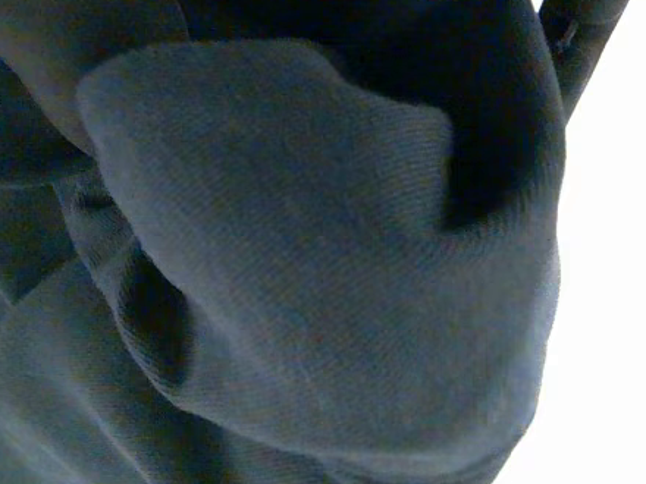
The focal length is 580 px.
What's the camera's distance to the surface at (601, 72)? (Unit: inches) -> roughly 23.2 inches
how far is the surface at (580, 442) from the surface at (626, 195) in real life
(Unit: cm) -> roughly 23.0 centimeters
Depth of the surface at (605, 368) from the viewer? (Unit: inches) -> roughly 19.5 inches
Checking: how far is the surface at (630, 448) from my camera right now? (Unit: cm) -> roughly 47.6 centimeters
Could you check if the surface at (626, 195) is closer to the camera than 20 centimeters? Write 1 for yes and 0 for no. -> 0
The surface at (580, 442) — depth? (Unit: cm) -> roughly 47.9 centimeters
